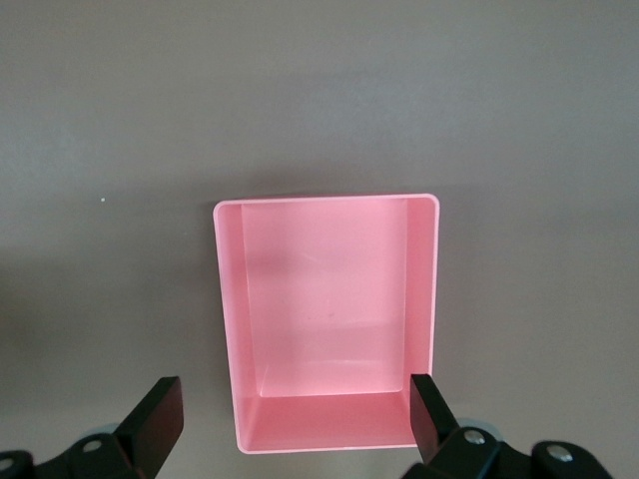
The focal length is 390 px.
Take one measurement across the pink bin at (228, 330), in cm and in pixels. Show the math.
True span ≈ 32.2 cm
Edge pixels: (325, 198), (334, 449)
Span in the image = √((334 − 325)² + (449 − 198)²) = 251 px
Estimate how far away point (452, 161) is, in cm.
49.7
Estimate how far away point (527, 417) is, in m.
0.593
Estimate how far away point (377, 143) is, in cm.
49.0
